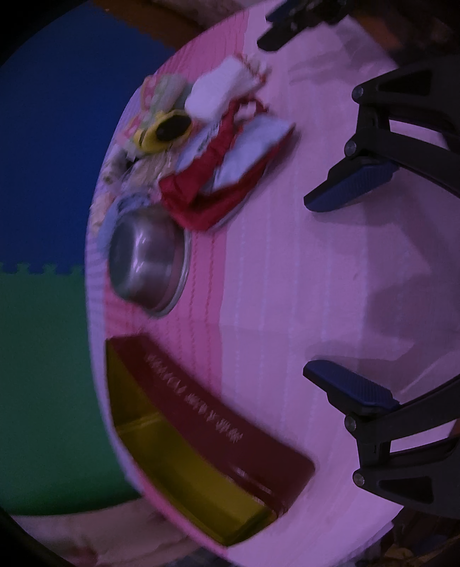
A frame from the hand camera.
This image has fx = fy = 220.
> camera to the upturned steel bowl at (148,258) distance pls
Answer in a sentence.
The image puts the upturned steel bowl at (148,258) at a depth of 183 millimetres.
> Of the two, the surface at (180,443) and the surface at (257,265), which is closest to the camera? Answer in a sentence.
Out of the surface at (180,443) and the surface at (257,265), closest to the camera is the surface at (257,265).
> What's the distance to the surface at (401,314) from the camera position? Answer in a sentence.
The distance between the lens and the surface at (401,314) is 91 millimetres.
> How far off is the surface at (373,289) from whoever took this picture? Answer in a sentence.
The camera sees the surface at (373,289) at a depth of 101 millimetres.
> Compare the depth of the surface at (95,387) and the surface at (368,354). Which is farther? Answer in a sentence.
For the surface at (95,387) versus the surface at (368,354), the deeper object is the surface at (95,387).
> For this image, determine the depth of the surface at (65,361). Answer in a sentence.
Seen from the camera, the surface at (65,361) lies at a depth of 373 millimetres.
